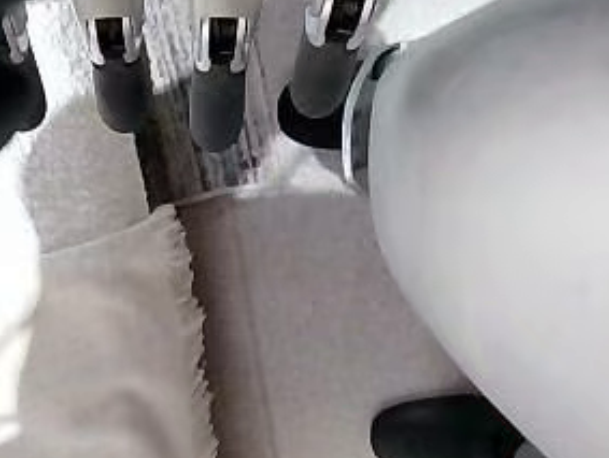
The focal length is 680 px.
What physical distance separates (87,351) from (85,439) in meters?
0.058

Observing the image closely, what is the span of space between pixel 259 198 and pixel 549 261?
1.671 feet

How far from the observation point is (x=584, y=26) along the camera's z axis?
5.54 inches

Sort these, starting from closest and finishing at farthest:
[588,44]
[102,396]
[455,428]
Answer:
[588,44] → [102,396] → [455,428]

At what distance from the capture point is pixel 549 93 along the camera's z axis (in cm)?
14.2

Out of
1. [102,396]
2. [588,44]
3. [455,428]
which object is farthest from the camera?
[455,428]

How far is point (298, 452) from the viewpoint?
2.209 feet

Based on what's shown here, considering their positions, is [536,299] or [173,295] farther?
[173,295]

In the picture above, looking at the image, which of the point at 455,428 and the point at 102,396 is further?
the point at 455,428

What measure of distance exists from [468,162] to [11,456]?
0.340 meters

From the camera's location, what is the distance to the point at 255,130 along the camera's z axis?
63.2 centimetres

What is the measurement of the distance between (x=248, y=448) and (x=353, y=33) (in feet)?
1.853

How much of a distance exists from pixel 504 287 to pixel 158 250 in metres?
0.345

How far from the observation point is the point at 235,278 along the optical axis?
64.0 cm

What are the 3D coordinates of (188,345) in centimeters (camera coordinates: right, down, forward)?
(-8.4, 8.6, 49.9)

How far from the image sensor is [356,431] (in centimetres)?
68.0

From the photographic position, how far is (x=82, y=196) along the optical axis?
0.425 meters

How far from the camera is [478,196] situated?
15.4cm

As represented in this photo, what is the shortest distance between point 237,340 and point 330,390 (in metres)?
0.102

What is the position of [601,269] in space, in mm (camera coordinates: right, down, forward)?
(46, 7, 126)

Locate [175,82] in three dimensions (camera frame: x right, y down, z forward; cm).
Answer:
(-10.9, -12.5, 58.3)

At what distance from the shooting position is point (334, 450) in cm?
68.0

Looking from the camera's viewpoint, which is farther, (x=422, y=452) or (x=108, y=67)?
(x=422, y=452)
